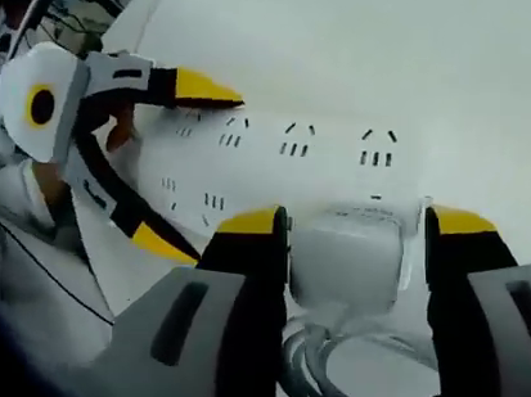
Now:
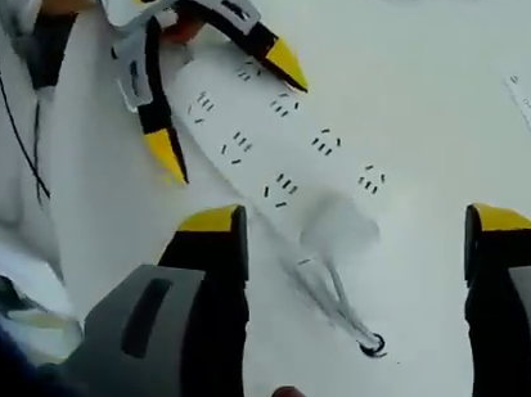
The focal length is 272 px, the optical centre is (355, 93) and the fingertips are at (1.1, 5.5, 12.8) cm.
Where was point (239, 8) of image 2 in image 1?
[133, 69]
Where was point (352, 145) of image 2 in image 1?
[331, 120]
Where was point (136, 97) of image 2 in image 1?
[105, 210]
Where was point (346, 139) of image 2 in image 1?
[319, 120]
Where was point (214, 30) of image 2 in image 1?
[143, 107]
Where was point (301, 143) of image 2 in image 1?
[269, 160]
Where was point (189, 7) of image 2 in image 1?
[102, 102]
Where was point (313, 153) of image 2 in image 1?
[287, 163]
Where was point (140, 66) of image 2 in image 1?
[92, 182]
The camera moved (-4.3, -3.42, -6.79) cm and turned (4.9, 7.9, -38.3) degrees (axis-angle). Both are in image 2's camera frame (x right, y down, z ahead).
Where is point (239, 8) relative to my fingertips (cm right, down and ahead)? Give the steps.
Same point in image 1: (133, 69)
Lens distortion: too large to triangulate
Depth by eye ≈ 19.8 cm
Right of the camera ≈ -9.4 cm
Down from the camera ≈ -6.9 cm
From the fingertips = (right, down, depth) - fingertips = (-9.4, -6.9, 19.8) - (1.1, 5.5, 12.8) = (-10.5, -12.4, 7.0) cm
Would closing now pinch that exact spot? no
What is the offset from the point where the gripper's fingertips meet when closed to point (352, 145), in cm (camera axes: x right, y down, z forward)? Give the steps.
Same point in image 1: (331, 120)
Lens distortion: small
Without the rotation = (331, 120) rotated by (-4.9, -7.9, 38.3) degrees = (275, 109)
Shift in x = 275 - 352 = -77 px
Pixels from centre = 275 - 355 = -80 px
Depth = (focal length · move right - pixels from centre · move ahead) / shift = (272 · (-4.3) - (-80) · (-6.79)) / (-77) = (-1169.6 - 543.2) / (-77) = -1712.8 / (-77) = 22.2 cm
Right of the camera = (x - centre x) · depth / focal length = (352 - 355) · 22.2 / 272 = -0.2 cm
Down from the camera = (y - centre y) · depth / focal length = (145 - 93) · 22.2 / 272 = 4.2 cm
From the fingertips = (right, down, depth) - fingertips = (-0.2, 4.2, 22.2) - (1.1, 5.5, 12.8) = (-1.3, -1.3, 9.4) cm
Would closing now pinch that exact spot? no
